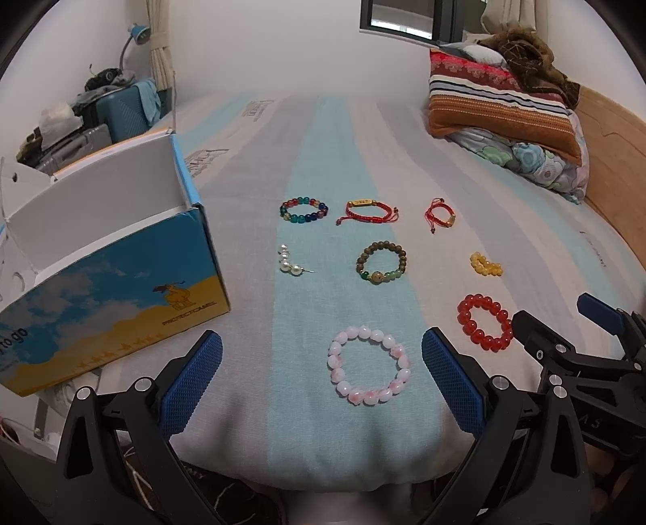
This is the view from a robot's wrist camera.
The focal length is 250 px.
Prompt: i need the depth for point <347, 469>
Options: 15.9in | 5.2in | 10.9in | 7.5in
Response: 5.2in

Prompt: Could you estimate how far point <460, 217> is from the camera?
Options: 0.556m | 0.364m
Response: 0.364m

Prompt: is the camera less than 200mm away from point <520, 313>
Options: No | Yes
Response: Yes

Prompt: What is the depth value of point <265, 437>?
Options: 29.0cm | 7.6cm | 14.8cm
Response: 14.8cm

